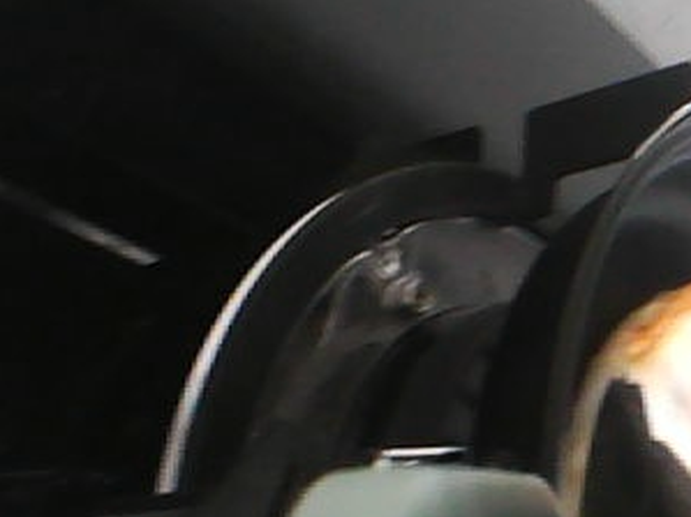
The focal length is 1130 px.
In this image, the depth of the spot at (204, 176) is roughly 0.237 metres.
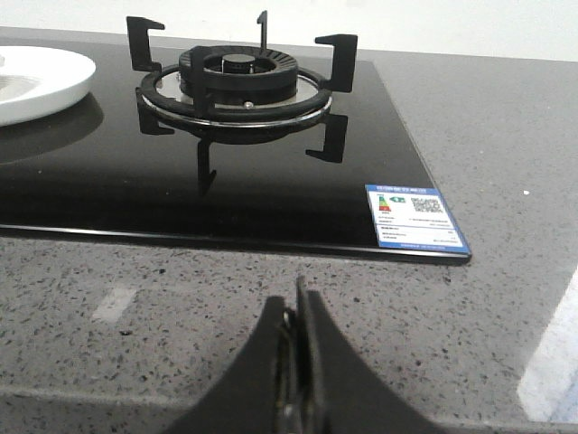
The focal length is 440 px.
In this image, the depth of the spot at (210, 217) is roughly 0.247 metres.
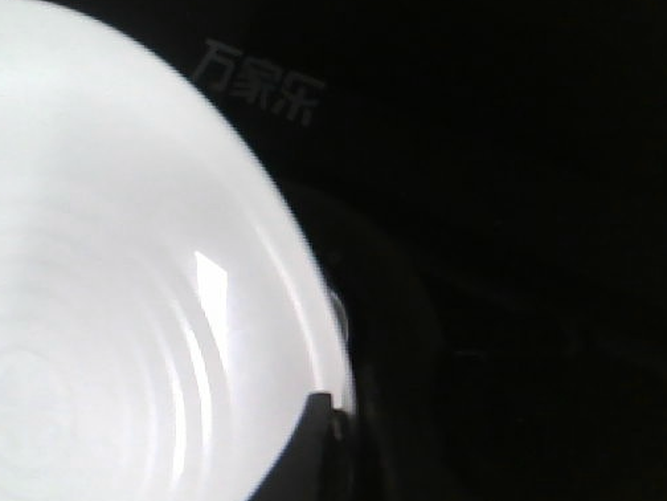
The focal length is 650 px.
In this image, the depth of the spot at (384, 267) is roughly 0.193 metres.
